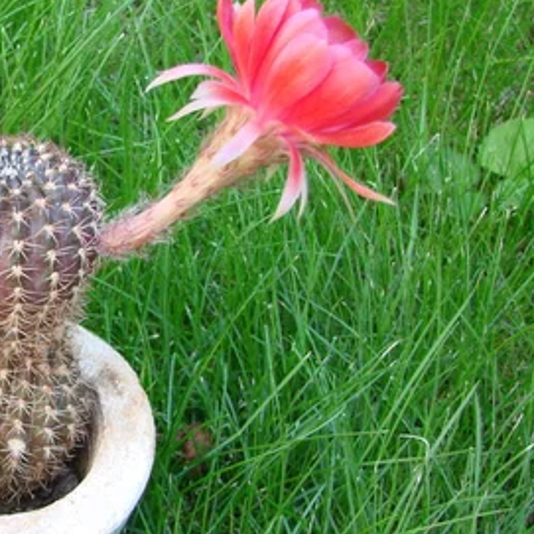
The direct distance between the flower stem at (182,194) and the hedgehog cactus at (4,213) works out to 50 millimetres.
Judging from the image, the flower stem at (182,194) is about 55 millimetres long.
